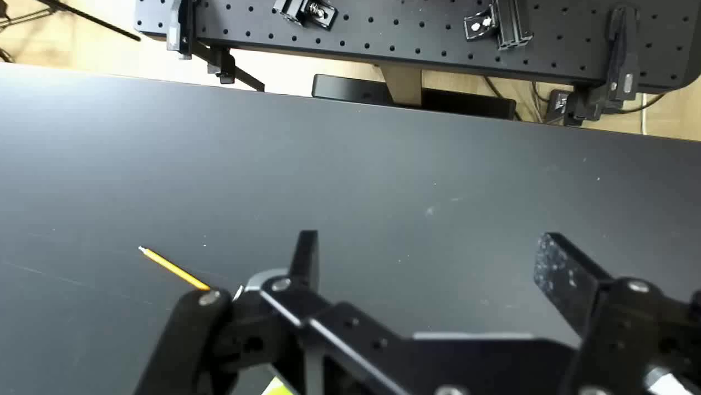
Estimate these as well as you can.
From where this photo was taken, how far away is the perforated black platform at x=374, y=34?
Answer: ~49 centimeters
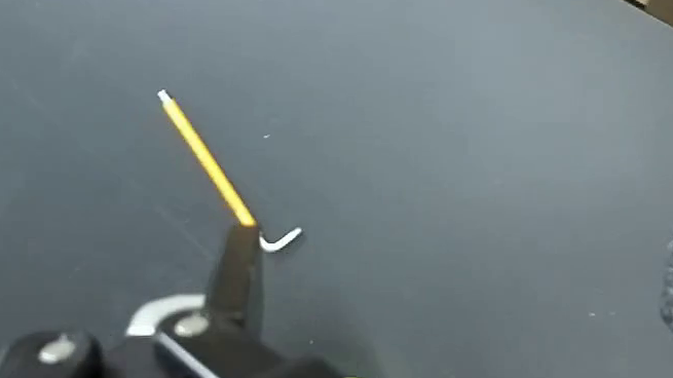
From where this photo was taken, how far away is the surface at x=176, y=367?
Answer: ~11 centimeters
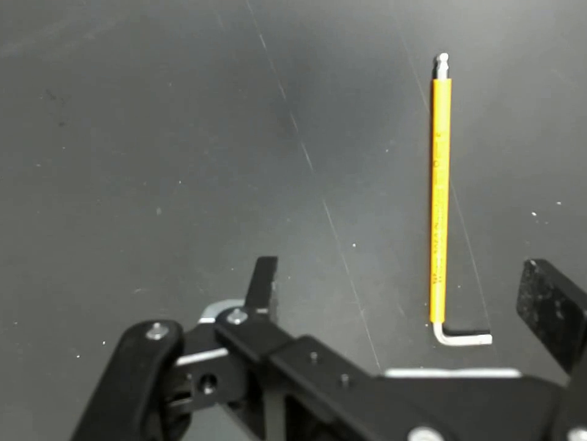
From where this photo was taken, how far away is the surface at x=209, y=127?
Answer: ~24 centimeters
